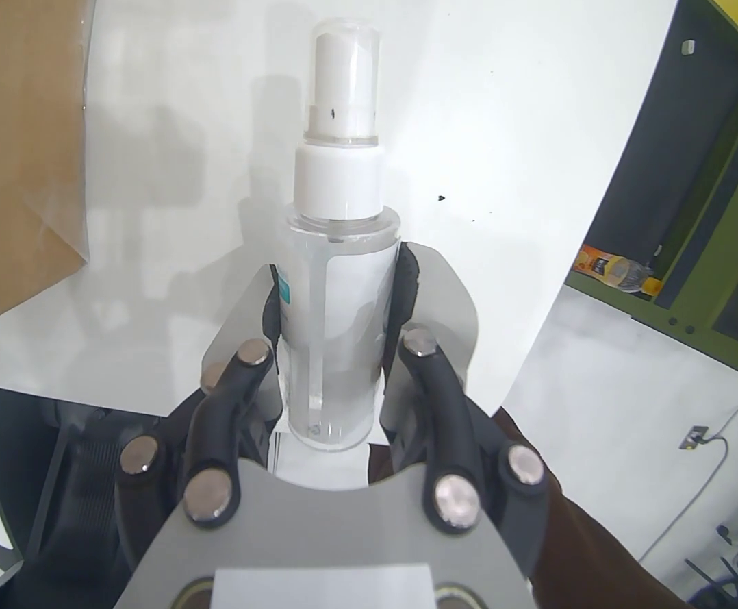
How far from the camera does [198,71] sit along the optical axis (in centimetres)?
11.5

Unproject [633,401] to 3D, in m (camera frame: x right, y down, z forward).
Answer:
(0.932, 0.345, 1.214)

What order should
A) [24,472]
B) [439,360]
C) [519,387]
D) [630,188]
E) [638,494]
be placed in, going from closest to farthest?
1. [439,360]
2. [24,472]
3. [630,188]
4. [519,387]
5. [638,494]

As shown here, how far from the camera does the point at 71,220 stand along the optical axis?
12.0cm

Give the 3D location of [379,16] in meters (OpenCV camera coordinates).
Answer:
(0.005, -0.116, 0.119)

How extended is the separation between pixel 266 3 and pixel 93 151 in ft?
0.306

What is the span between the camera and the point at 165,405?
0.174 metres

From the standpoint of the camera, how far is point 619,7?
0.440ft

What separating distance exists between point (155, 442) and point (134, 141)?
0.401ft

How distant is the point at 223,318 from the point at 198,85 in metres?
0.104

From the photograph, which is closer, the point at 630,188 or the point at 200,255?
the point at 200,255

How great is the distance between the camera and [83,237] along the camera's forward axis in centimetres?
13.1

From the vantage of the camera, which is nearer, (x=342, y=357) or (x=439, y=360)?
(x=439, y=360)

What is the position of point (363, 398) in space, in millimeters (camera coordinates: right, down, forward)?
(-3, 34, 123)

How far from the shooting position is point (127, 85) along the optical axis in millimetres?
112

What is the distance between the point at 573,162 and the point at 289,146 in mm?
138

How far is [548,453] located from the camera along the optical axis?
4.038 feet

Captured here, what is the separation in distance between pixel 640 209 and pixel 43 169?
3.211 feet

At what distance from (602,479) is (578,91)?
1659 mm

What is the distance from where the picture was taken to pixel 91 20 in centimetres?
10.1

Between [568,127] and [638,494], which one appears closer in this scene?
[568,127]

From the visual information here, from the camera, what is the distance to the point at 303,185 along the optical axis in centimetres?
8.9

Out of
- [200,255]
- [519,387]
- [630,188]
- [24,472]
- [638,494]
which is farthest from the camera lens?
[638,494]
